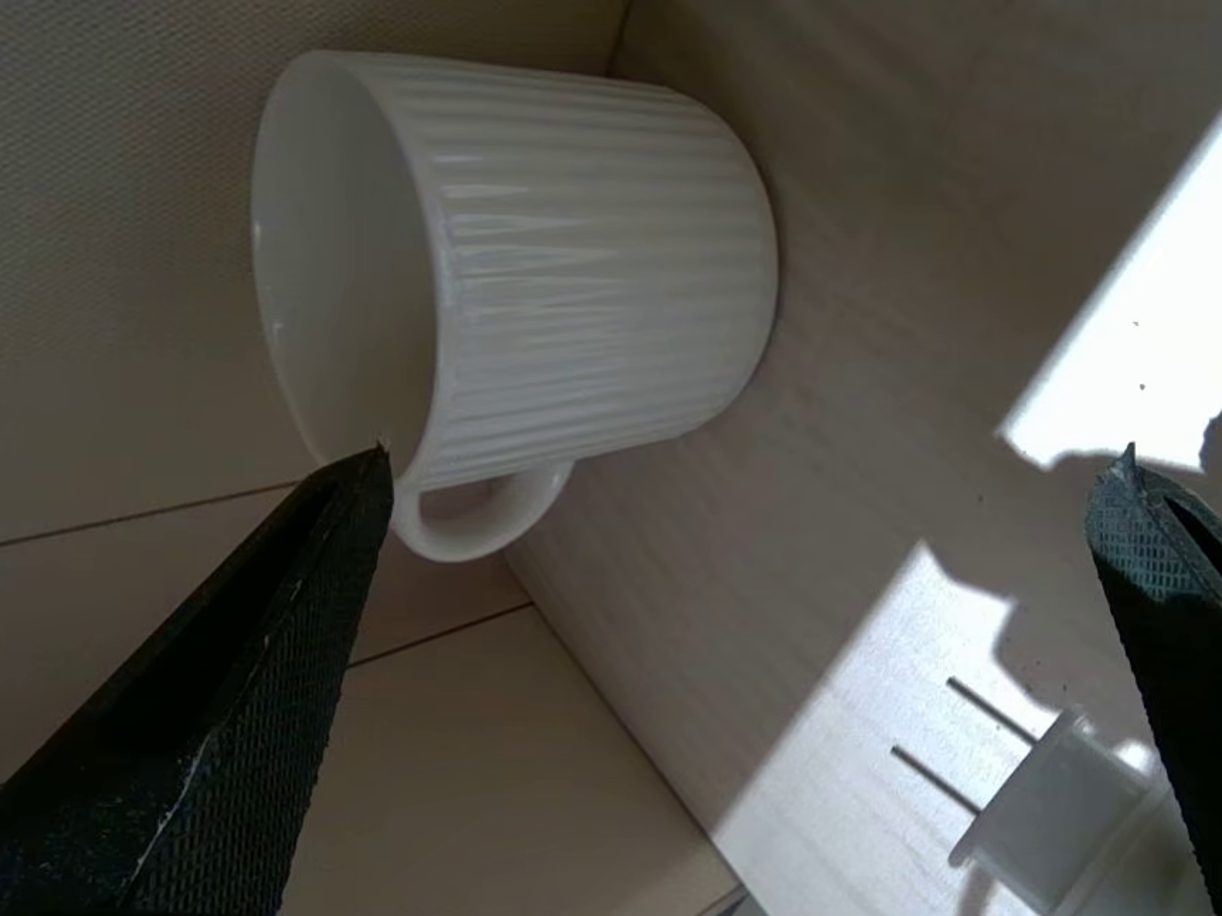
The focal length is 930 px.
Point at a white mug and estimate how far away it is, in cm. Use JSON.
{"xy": [550, 271], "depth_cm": 17.8}
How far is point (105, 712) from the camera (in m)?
0.076
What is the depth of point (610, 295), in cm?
19.0
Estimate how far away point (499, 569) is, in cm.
34.2
